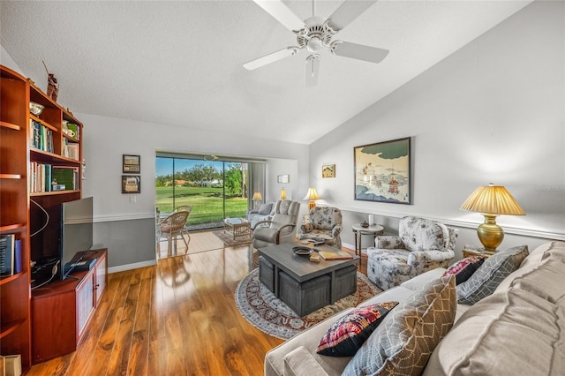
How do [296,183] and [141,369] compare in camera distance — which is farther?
[296,183]

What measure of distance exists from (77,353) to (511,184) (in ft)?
15.0

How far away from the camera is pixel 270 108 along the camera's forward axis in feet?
11.4

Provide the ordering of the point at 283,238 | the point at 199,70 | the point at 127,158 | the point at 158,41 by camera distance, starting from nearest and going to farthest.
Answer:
1. the point at 158,41
2. the point at 199,70
3. the point at 127,158
4. the point at 283,238

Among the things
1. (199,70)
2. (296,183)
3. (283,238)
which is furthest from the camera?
(296,183)

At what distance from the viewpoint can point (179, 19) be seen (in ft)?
6.14

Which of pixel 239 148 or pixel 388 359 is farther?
pixel 239 148

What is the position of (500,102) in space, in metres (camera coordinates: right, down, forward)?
(2.60, -1.01, 2.49)

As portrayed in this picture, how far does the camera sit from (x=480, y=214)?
269cm

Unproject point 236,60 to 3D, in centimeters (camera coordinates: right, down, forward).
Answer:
(-53, -145, 238)

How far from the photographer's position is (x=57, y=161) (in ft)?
7.44

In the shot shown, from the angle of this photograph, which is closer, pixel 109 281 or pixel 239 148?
pixel 109 281

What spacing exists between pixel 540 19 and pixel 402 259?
2.97 m

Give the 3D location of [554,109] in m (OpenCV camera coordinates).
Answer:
(2.81, -0.81, 2.16)

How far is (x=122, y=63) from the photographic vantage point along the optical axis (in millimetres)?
2229

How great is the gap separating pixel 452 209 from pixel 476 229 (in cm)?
34

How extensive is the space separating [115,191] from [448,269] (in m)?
4.14

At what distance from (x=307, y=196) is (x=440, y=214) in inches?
97.1

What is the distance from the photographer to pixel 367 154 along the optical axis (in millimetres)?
3844

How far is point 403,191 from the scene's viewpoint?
11.1 ft

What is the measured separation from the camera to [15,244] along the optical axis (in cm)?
142

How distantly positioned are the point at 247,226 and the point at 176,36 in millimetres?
3655

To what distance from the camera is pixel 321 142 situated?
4.87 m
